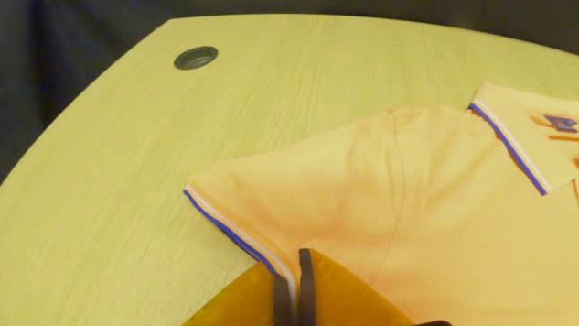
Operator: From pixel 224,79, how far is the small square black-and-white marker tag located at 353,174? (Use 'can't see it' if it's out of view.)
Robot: can't see it
Operator: What distance separates the wooden table located at 107,179 from the camera? (Use 'can't see it' if it's out of view.)
Robot: 22.4 centimetres
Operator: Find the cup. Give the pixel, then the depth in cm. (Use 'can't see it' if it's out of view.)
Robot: can't see it
Operator: Locate an orange polo shirt with one point. (Use 'can't see it' if it's out of view.)
Robot: 482,234
